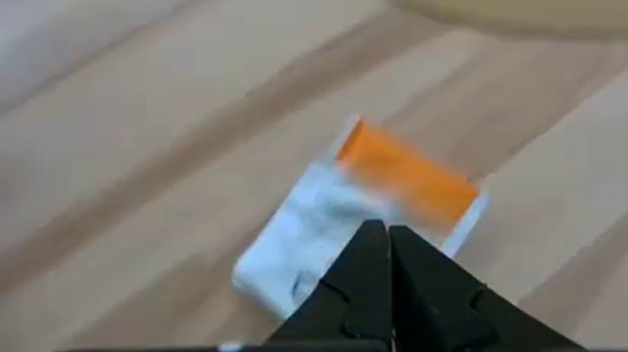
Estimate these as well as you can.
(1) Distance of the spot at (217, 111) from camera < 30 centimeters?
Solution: yep
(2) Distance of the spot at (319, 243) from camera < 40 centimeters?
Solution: yep
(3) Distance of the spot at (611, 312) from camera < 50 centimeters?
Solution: yep
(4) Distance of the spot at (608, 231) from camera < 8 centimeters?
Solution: nope
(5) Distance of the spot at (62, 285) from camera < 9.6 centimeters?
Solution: nope
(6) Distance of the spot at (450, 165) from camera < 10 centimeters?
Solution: nope
